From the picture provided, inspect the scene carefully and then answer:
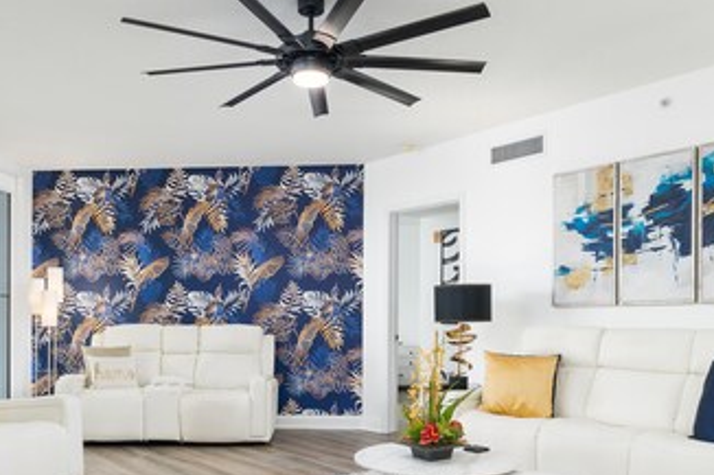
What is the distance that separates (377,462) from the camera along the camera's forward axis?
107 inches

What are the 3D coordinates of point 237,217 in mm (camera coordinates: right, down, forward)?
(-1211, -170, 6515)

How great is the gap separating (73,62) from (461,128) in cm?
292

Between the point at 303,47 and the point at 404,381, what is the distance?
20.2ft

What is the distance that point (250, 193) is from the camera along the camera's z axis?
655 cm

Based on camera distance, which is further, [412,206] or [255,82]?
[412,206]

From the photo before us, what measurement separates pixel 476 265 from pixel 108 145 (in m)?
3.38

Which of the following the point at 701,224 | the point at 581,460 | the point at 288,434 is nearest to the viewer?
the point at 581,460

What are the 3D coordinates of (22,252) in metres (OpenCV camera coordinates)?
(-3.37, 0.17, 6.38)

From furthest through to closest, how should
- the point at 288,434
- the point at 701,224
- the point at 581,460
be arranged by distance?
1. the point at 288,434
2. the point at 701,224
3. the point at 581,460

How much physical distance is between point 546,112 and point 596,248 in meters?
1.12

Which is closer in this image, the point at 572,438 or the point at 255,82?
the point at 572,438

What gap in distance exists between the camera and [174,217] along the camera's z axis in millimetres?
6502

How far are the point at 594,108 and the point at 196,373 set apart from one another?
13.0 ft

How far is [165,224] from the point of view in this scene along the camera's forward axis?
21.3 feet

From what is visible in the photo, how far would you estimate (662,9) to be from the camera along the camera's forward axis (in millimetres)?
3431

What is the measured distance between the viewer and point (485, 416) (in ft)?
13.1

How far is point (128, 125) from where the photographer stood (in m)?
5.20

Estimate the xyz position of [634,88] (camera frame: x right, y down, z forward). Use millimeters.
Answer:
(1841, -960, 4538)

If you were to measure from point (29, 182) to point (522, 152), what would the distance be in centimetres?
480

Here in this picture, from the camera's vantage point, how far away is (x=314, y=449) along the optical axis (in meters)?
5.09

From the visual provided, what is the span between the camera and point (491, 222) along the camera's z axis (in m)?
5.34
